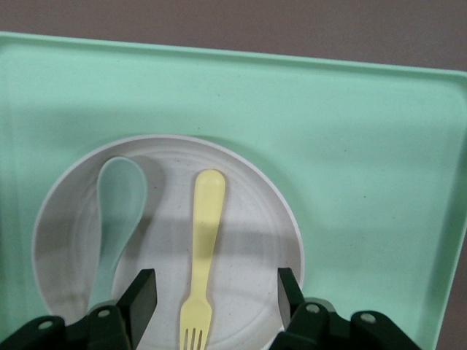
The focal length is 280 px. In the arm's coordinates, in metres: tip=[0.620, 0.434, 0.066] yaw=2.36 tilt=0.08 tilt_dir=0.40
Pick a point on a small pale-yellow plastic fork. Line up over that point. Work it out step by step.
Small pale-yellow plastic fork: at (203, 255)
Going straight down, the gripper lands at: (223, 237)
Gap right in the image: about -0.015 m
Gap up in the image: about -0.012 m
Image right, in the arm's axes = (cos(yaw), sin(yaw)) = (cos(2.36), sin(2.36)) = (-0.710, 0.704)
Image up, in the arm's axes = (-sin(yaw), cos(yaw)) = (-0.704, -0.710)
Move = gap right * image right + gap up * image up = -0.015 * (-0.710, 0.704) + (-0.012) * (-0.704, -0.710) = (0.019, -0.002) m
Target = tip + move = (0.620, 0.434) + (0.019, -0.002) = (0.639, 0.432) m
Distance to move = sqrt(0.019^2 + (-0.002)^2) = 0.019 m
Lined up before moving (within 0.02 m)? 0.019 < 0.02, so yes
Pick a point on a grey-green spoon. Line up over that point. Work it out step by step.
Grey-green spoon: at (116, 211)
Going straight down, the gripper lands at: (223, 237)
Gap right in the image: about -0.077 m
Gap up in the image: about 0.026 m
Image right, in the arm's axes = (cos(yaw), sin(yaw)) = (cos(2.36), sin(2.36)) = (-0.710, 0.704)
Image up, in the arm's axes = (-sin(yaw), cos(yaw)) = (-0.704, -0.710)
Move = gap right * image right + gap up * image up = -0.077 * (-0.710, 0.704) + 0.026 * (-0.704, -0.710) = (0.036, -0.073) m
Target = tip + move = (0.620, 0.434) + (0.036, -0.073) = (0.656, 0.361) m
Distance to move = sqrt(0.036^2 + (-0.073)^2) = 0.081 m
Lined up before moving (within 0.02 m)? 0.081 >= 0.02, so no
